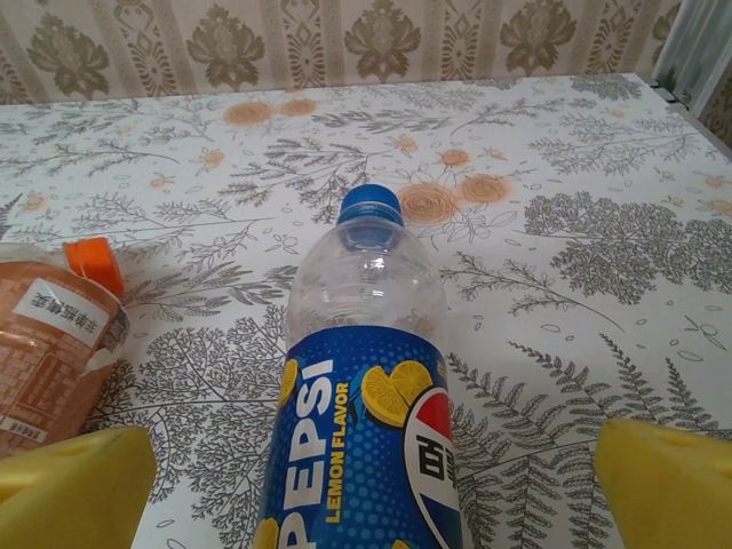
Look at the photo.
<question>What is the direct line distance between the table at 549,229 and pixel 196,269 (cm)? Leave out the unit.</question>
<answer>20.1</answer>
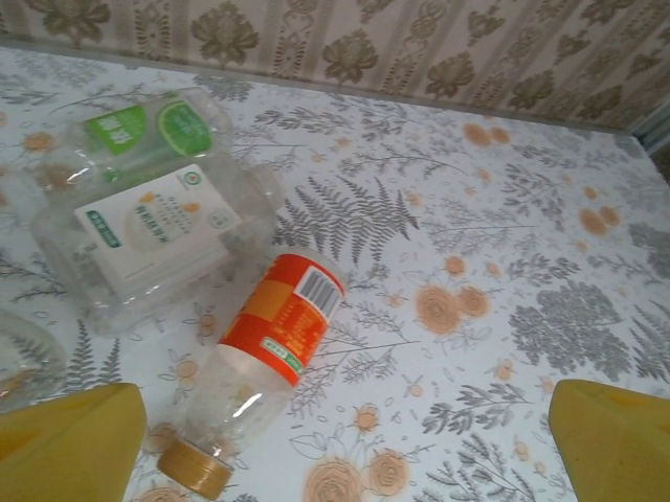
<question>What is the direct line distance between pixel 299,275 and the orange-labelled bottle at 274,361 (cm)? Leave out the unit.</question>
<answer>5.7</answer>
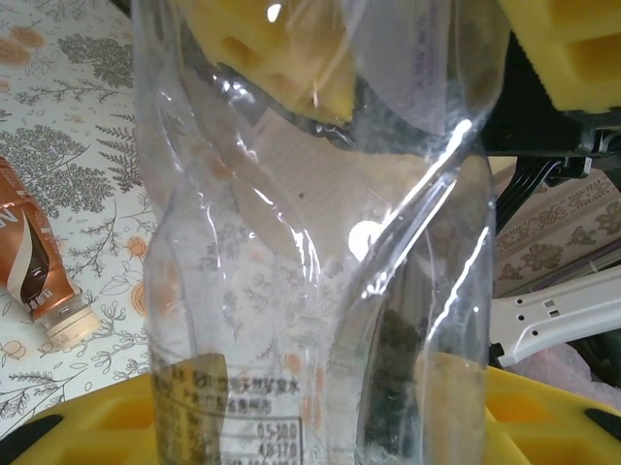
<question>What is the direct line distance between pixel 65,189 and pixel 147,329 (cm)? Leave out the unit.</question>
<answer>15.4</answer>
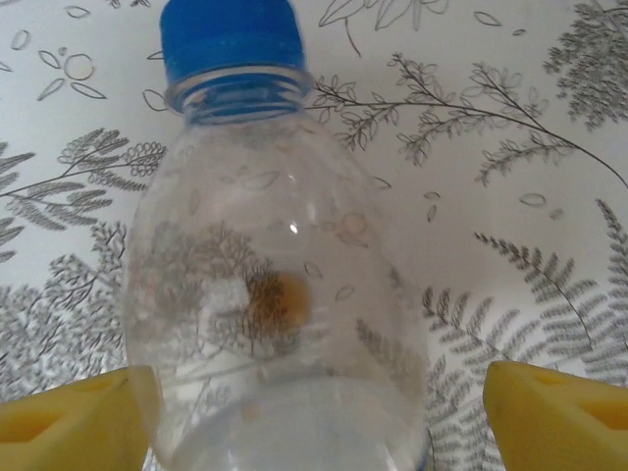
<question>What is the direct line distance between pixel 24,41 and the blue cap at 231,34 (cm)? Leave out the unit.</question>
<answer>6.4</answer>
